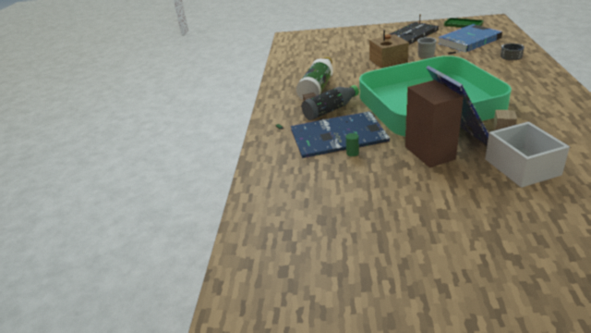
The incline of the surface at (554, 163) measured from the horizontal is 90°.
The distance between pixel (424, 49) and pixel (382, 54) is 5.8 in.
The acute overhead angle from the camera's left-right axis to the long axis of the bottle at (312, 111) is 36°.
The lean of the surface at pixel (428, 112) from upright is 0°.
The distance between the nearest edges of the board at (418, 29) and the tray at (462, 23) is 1.9 in.
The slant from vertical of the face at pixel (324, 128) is 90°.
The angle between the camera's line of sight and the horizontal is 34°.
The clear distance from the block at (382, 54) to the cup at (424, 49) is 1.9 in.
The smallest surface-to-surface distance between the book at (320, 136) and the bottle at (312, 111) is 0.4 in.
